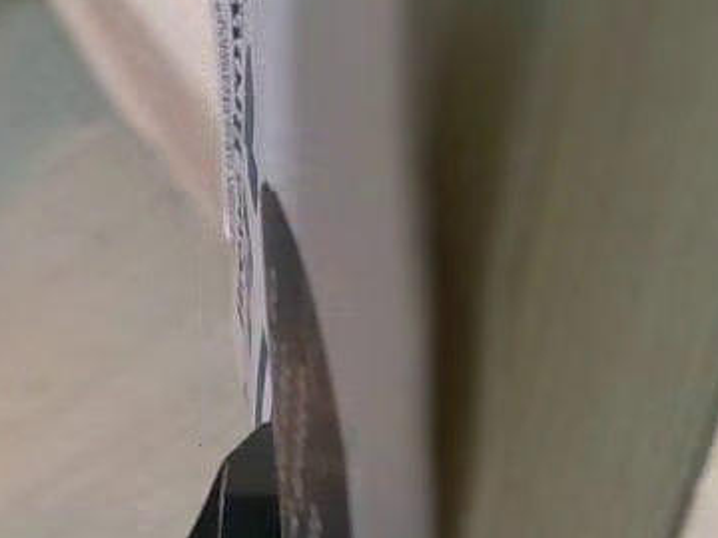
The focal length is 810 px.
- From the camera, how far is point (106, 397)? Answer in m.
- 0.769 m
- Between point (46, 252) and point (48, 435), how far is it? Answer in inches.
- 7.6 in
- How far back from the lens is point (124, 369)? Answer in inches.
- 30.5 in
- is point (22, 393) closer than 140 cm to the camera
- yes
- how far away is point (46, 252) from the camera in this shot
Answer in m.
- 0.818 m
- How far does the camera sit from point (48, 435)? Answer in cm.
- 77.0 cm
